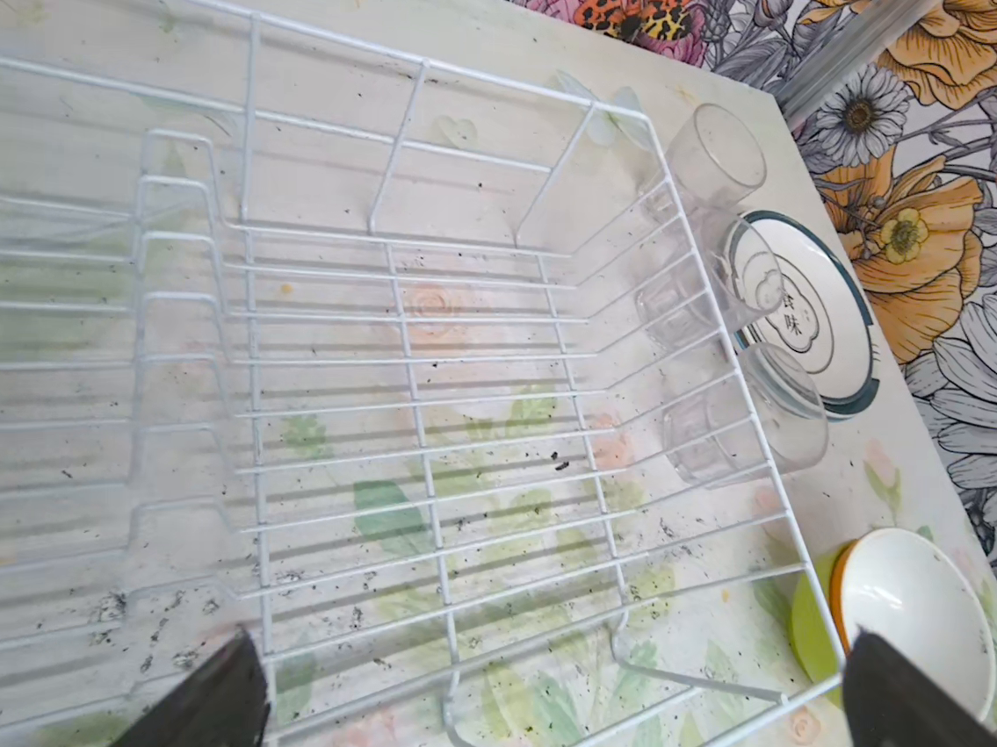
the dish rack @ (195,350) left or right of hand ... left
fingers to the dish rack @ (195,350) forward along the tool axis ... 8 in
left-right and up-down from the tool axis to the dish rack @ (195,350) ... left by 7 in; down by 2 in
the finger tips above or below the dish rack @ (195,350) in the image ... below
